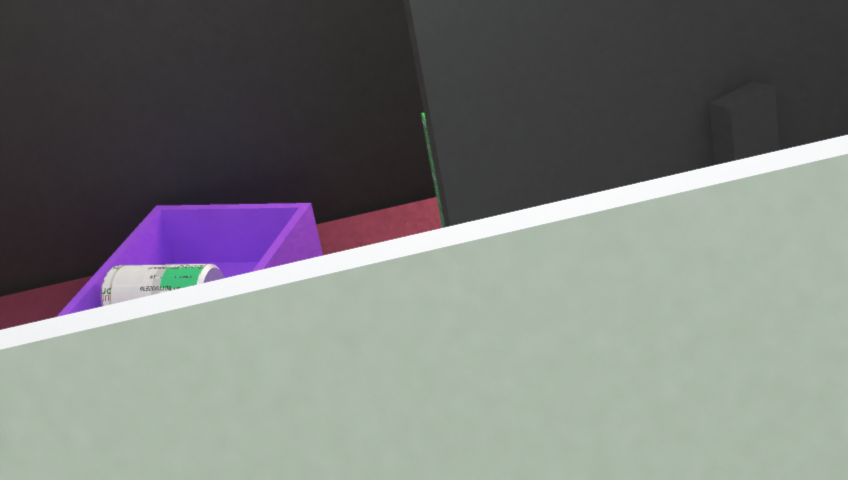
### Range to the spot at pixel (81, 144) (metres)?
approx. 1.8 m

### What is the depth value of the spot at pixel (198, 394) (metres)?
approx. 0.8 m

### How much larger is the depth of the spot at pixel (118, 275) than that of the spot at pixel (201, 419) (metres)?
approx. 0.9 m

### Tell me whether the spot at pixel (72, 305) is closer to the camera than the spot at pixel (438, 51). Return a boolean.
false

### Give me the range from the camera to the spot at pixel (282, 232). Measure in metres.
approx. 1.7 m

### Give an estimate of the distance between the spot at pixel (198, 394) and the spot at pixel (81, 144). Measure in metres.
approx. 1.1 m

